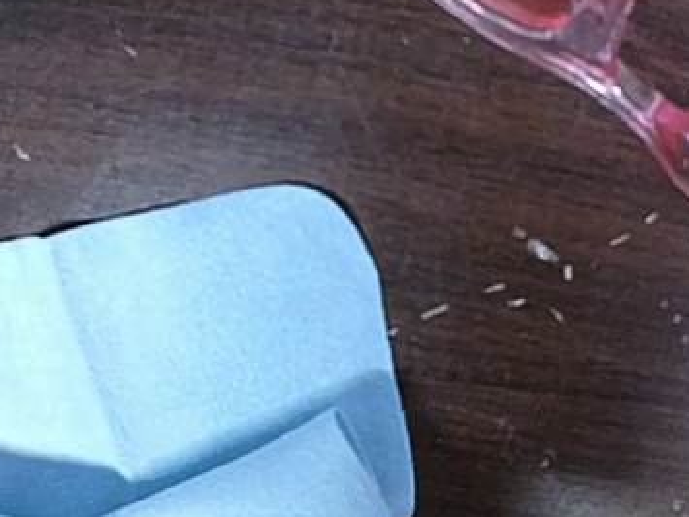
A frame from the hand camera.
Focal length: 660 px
**Question:** Please report the distance between the lens and the spot at pixel column 513, row 216.
**Answer:** about 9.2 cm

**Question:** Please report the distance between the lens and the spot at pixel column 292, row 150.
**Answer:** about 9.4 cm

**Question:** Please report the distance between the lens and the spot at pixel column 4, row 68.
**Answer:** about 9.6 cm

**Question:** Please report the distance between the lens and the spot at pixel column 515, row 473.
**Answer:** about 10.2 cm

**Question:** Please report the distance between the lens and the spot at pixel column 264, row 57.
**Answer:** about 9.1 cm

**Question:** Please report the distance between the lens and the spot at pixel column 319, row 224.
**Answer:** about 9.5 cm

**Question:** Could you tell me how far apart the spot at pixel column 515, row 473 and the spot at pixel column 513, row 216 really are?
**Answer:** about 4.3 cm

